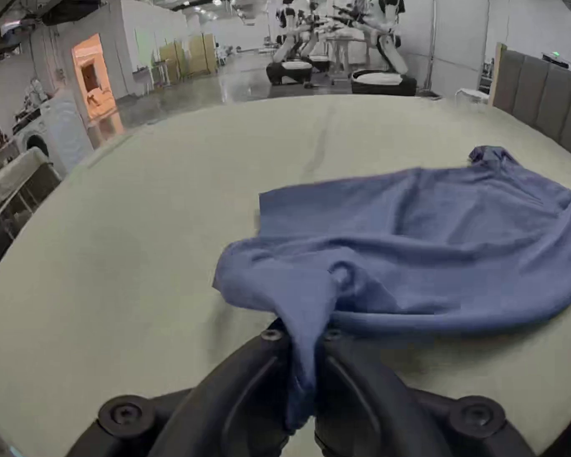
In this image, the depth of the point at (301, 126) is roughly 23.7 inches.
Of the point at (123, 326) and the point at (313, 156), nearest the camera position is the point at (123, 326).
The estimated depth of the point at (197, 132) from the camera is 26.2 inches.
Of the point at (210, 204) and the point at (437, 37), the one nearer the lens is the point at (210, 204).
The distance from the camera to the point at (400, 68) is 76.9 inches.
